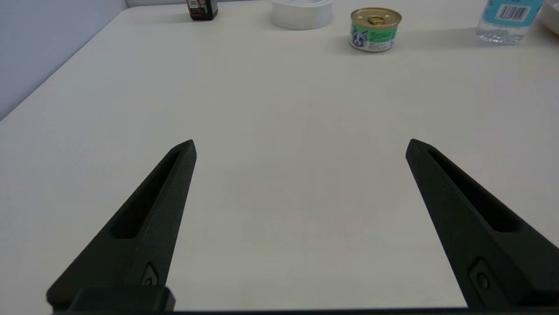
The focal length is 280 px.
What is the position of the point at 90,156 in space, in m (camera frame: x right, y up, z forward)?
(-0.184, 0.005, 0.266)

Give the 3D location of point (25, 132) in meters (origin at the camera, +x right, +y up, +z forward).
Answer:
(-0.274, 0.030, 0.296)

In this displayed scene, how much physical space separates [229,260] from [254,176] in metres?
0.075

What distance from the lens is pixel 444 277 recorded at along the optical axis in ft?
0.579

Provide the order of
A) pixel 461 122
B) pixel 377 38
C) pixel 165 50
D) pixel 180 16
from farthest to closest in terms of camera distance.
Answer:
pixel 180 16, pixel 165 50, pixel 377 38, pixel 461 122

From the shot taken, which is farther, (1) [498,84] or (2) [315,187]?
(1) [498,84]

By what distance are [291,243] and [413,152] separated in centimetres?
11.2

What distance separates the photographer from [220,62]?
0.384 metres

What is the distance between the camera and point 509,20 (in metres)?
0.366

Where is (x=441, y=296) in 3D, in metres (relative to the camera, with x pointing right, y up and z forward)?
(0.095, -0.082, 0.168)

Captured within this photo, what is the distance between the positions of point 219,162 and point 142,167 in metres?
0.069

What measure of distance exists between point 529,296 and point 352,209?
151 millimetres

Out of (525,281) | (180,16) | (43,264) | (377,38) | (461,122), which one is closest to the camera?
(525,281)

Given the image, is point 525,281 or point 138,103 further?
point 138,103

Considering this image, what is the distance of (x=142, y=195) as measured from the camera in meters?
0.087

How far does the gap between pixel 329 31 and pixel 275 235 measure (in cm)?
35.7

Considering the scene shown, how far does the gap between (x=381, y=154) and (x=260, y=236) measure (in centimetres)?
13.1

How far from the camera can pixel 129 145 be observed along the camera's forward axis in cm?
27.5

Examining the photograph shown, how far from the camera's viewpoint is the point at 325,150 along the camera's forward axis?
25.8 cm

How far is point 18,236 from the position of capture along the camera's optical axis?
0.690 feet

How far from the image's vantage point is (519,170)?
232 millimetres

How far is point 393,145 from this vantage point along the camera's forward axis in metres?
0.259

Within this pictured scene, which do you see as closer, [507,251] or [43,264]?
[507,251]
